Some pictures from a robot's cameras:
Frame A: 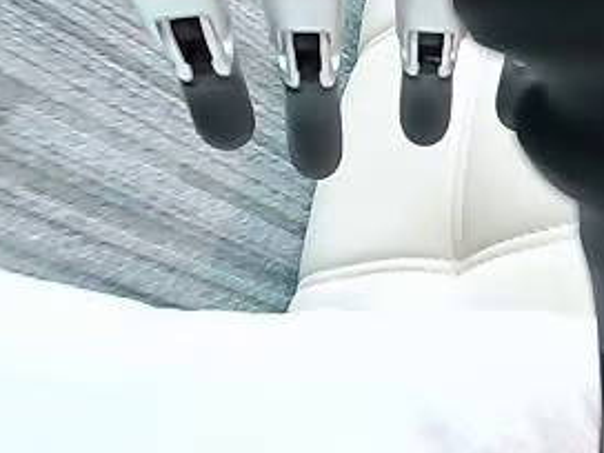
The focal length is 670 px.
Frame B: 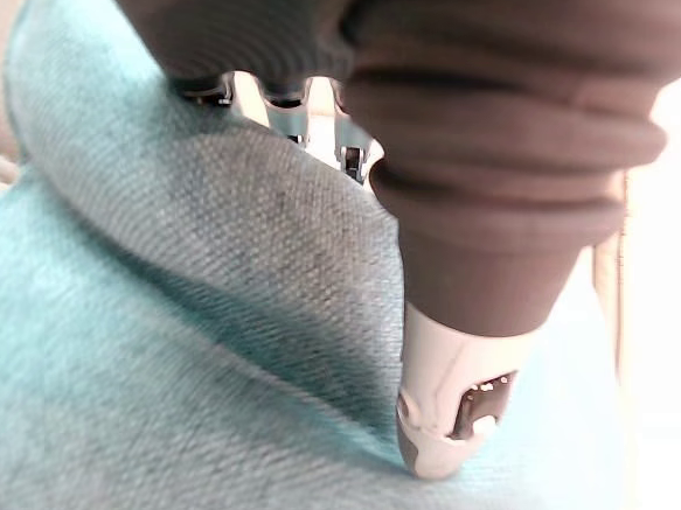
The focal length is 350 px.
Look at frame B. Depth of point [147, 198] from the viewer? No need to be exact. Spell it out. One hundred thirteen millimetres.
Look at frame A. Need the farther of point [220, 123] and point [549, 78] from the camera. Point [220, 123].
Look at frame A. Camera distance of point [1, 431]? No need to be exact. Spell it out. One hundred fifty-five millimetres.
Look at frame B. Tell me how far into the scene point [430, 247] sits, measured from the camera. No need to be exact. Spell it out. Sixty-three millimetres.
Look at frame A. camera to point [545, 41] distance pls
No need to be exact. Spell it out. Fifty-seven millimetres.
